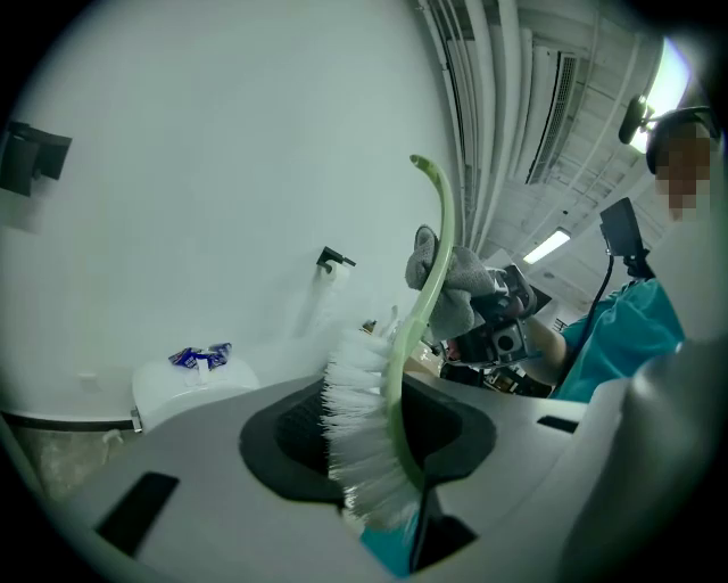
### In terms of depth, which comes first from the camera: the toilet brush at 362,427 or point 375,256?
the toilet brush at 362,427

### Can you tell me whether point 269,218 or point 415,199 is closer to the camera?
point 269,218

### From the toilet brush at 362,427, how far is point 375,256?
about 1134 mm

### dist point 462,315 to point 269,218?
about 630 mm

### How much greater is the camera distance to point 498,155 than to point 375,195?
about 151 mm

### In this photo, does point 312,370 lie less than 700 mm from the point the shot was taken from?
no

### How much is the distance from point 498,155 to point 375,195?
about 1283 mm

